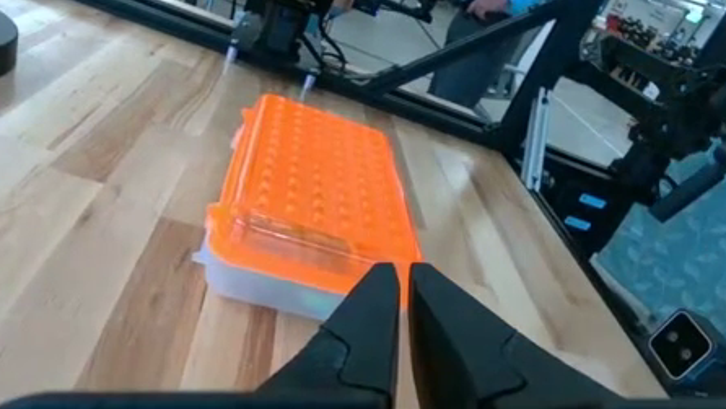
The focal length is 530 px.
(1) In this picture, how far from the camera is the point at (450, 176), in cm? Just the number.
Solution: 63.5
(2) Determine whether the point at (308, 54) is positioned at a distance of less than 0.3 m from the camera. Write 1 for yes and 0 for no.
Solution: 0
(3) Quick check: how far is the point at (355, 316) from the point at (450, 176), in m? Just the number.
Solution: 0.567
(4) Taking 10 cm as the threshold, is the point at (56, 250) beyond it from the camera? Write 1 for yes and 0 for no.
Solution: 1
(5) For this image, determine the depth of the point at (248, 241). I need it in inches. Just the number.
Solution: 12.2
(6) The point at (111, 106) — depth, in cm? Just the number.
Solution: 46.9
